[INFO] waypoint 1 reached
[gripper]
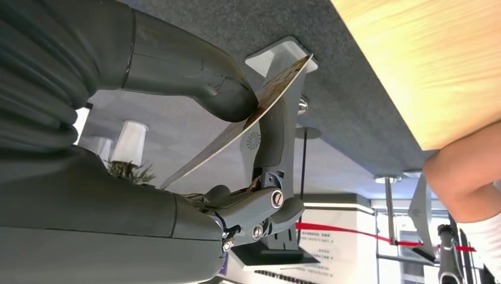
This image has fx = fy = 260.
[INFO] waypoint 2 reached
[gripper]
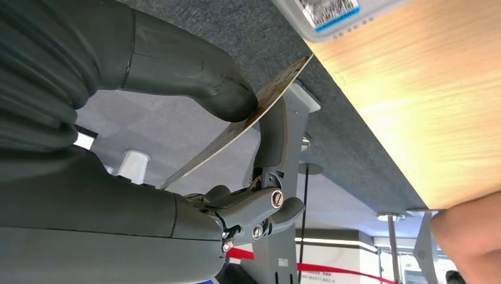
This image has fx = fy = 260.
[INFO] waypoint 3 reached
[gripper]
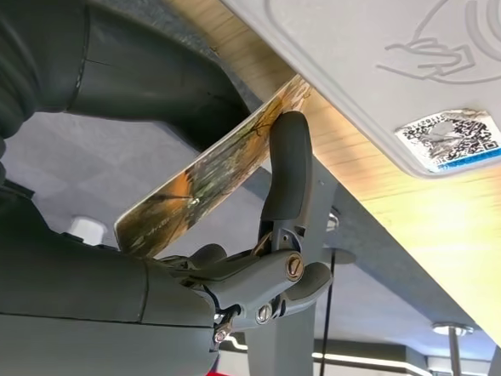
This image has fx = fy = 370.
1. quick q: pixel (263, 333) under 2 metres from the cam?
Yes
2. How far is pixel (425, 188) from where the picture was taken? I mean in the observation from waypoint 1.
3.114 metres
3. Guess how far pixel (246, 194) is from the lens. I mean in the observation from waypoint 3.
1.863 metres
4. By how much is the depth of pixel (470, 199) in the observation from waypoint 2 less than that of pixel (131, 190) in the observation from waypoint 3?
1.796 metres
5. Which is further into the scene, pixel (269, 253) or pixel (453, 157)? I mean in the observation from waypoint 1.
Pixel (269, 253)
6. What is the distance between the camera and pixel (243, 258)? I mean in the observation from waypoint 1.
0.883 metres
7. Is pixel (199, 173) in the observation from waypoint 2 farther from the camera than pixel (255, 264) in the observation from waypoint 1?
Yes
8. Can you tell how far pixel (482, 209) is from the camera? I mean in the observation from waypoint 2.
0.404 metres
